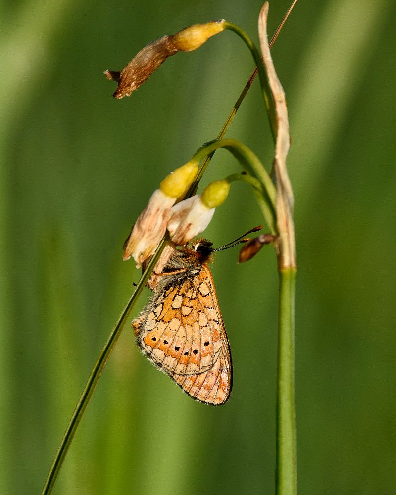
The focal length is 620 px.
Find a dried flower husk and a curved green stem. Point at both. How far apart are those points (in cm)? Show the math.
Dried flower husk: pixel (161, 55), depth ≈ 9.2 cm
Curved green stem: pixel (261, 77), depth ≈ 8.7 cm
Difference across the image ≈ 1.5 cm
Depth difference = 9.2 - 8.7 = 0.5 cm
Total distance = √(difference across the image² + depth difference²) = √(1.5² + 0.5²) = 1.6 cm
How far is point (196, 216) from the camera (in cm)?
9.0
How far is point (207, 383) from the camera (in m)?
0.134
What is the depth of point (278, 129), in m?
0.084
